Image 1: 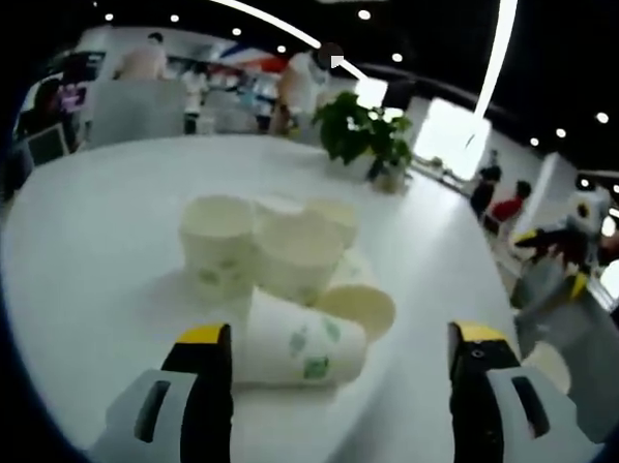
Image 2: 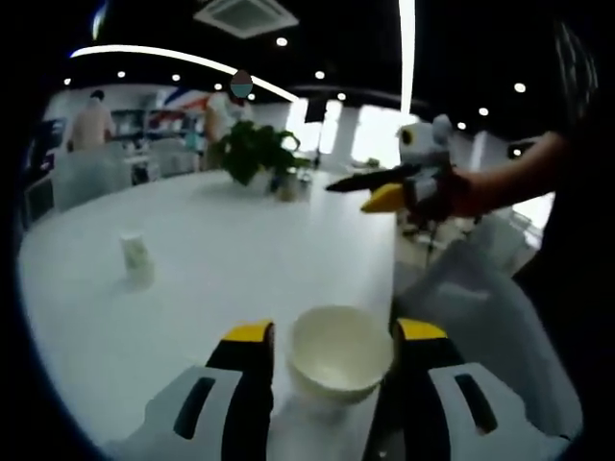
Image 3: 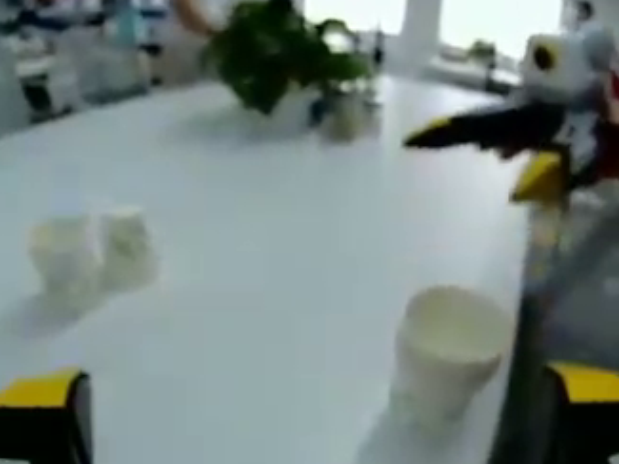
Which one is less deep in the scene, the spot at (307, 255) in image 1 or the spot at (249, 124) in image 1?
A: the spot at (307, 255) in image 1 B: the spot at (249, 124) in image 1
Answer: A
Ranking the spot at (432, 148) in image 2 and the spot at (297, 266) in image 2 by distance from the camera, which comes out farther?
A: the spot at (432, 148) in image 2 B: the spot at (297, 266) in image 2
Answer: B
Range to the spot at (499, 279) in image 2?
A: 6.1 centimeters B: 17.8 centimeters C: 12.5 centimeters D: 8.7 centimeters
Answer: B
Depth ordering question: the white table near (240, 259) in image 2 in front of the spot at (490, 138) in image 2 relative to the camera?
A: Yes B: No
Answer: A
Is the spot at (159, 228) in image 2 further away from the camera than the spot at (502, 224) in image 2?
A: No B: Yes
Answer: A
